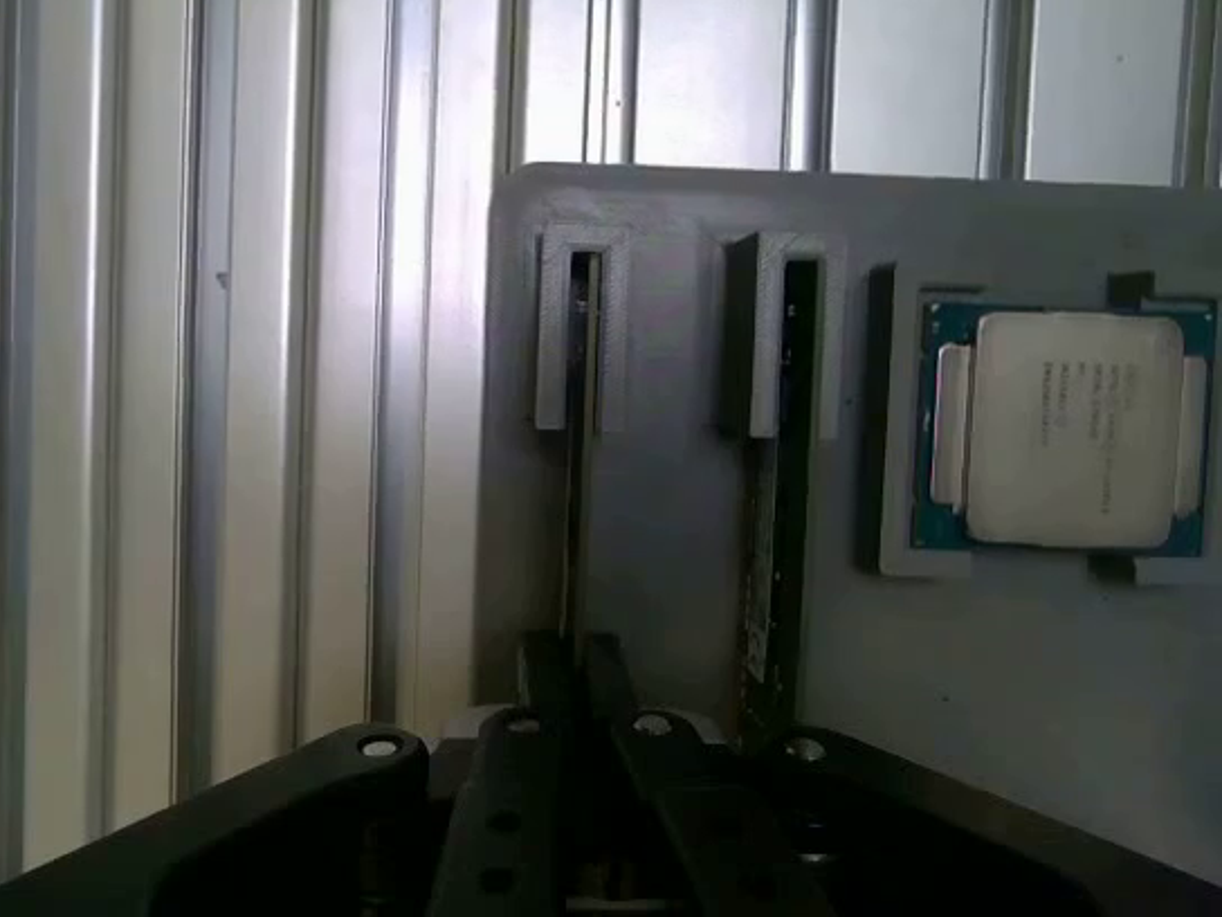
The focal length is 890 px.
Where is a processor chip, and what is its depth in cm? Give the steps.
Pixel: (1065, 416)
Endpoints: (919, 422), (1205, 431)
Size in the image = √((1205 - 919)² + (431 - 422)²) = 286 px
Physical size ≈ 5.2 cm
Distance = focal length · physical size / size in the image = 890 · 5.2 / 286 = 16.2 cm
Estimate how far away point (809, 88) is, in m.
0.178
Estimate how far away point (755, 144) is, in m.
0.177
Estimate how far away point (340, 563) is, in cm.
18.2
